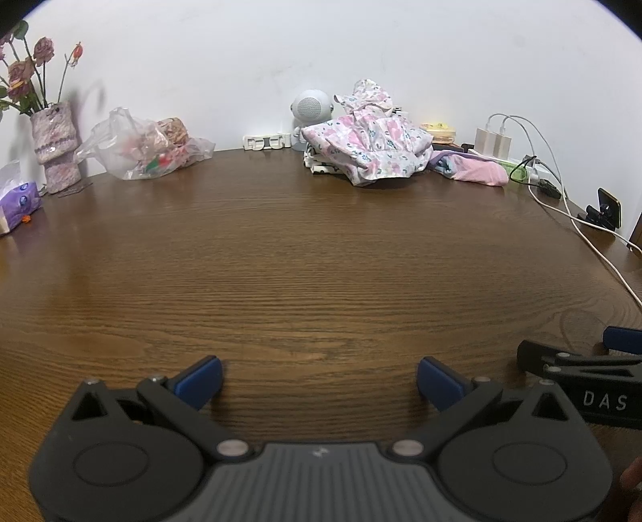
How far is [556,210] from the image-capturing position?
0.38 meters

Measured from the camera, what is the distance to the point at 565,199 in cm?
46.4

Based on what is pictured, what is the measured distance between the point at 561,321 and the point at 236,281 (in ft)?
0.88

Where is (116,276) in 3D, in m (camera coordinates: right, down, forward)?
(-0.189, -0.013, 0.227)

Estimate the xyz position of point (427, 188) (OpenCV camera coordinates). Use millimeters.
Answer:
(154, -149, 399)

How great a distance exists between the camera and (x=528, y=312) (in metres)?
0.20

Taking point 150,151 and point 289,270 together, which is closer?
point 289,270

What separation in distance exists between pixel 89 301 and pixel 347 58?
0.64 meters

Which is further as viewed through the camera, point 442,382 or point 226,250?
point 226,250

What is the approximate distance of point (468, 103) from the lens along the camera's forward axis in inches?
21.48

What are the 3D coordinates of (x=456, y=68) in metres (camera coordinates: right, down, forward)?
(0.309, -0.511, 0.495)

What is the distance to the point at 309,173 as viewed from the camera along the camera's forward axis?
432mm

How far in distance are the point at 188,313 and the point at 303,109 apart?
0.50m

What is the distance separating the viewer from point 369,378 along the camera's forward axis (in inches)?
6.12

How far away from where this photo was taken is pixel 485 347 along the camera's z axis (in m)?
0.17

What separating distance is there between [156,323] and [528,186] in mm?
650

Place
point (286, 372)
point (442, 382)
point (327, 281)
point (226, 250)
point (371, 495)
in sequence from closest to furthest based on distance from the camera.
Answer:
point (371, 495), point (442, 382), point (286, 372), point (327, 281), point (226, 250)

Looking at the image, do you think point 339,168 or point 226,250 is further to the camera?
point 339,168

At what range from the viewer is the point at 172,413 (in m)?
0.07

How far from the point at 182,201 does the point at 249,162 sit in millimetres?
188

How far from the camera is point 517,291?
21.6 cm

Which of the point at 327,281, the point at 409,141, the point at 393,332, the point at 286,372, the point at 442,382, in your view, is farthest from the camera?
the point at 409,141

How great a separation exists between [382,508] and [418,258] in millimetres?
230
